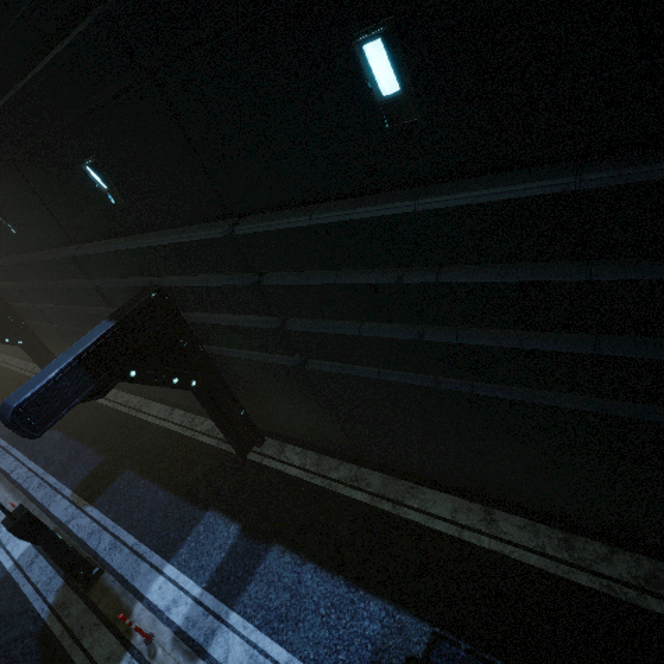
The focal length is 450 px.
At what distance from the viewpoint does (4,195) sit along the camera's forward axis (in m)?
10.7

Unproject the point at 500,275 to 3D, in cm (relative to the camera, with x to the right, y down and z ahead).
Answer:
(179, -62, 490)

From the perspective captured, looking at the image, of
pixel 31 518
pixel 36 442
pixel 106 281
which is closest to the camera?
pixel 31 518

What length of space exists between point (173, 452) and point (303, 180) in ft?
32.0

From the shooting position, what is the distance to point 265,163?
5687 millimetres

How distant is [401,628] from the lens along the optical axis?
7.29 meters

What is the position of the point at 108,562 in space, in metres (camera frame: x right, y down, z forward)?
(-5.26, 5.37, 10.41)

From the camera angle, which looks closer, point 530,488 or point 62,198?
point 530,488

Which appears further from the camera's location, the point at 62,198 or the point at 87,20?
the point at 62,198

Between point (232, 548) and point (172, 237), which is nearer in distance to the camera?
point (172, 237)

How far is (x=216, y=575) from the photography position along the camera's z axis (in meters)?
9.12

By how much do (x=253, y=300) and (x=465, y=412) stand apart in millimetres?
3812

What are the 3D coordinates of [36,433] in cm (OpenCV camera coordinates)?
(-503, 171, 737)

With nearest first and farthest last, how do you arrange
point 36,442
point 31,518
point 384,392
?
point 384,392, point 31,518, point 36,442

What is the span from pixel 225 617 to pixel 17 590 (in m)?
6.23

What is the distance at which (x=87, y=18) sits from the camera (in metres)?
5.32

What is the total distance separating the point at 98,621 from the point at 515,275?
10476 millimetres

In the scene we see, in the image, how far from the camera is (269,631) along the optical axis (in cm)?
794

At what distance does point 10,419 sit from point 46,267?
21.3 feet

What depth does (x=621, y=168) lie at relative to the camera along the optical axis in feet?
12.2

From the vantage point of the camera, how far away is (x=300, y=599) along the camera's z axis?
817 centimetres

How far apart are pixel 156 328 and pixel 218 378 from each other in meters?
1.97

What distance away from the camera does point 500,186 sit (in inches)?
169
